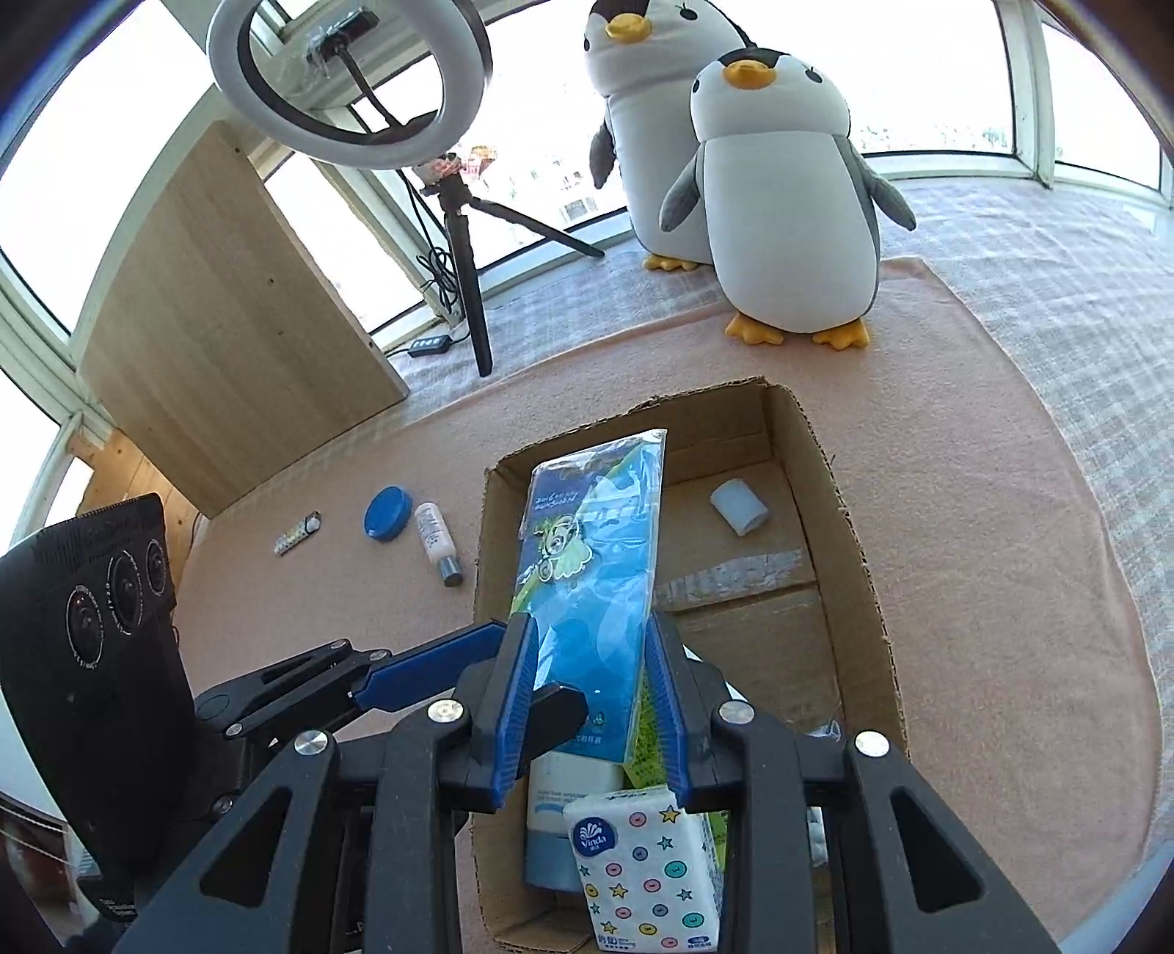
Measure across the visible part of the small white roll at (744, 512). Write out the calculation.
Real span ≈ 3.0 cm
Opposite edges: (722, 484), (757, 528)
Span in pixels = √((757 - 722)² + (528 - 484)²) = 56 px
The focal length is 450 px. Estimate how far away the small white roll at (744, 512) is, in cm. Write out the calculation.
Distance = focal length × real span / span in pixels = 450 × 3.0 / 56 = 24.1 cm
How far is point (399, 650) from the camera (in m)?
0.302
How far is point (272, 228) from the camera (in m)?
0.300
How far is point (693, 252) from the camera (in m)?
0.361
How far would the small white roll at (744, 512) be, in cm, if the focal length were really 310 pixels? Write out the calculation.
Distance = focal length × real span / span in pixels = 310 × 3.0 / 56 = 16.6 cm
